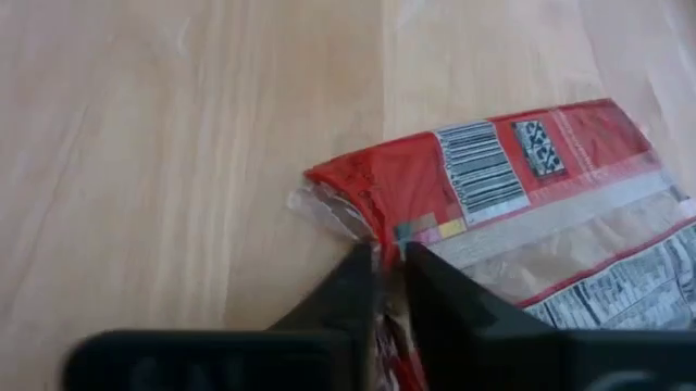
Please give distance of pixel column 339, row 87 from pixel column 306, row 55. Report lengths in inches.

0.7 inches

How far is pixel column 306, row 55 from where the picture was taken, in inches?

5.0 inches

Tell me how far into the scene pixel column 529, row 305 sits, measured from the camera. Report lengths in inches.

4.5 inches

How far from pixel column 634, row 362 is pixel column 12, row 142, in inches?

5.0 inches

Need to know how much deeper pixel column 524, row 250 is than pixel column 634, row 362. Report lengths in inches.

3.3 inches

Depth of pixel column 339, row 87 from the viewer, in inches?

5.1 inches

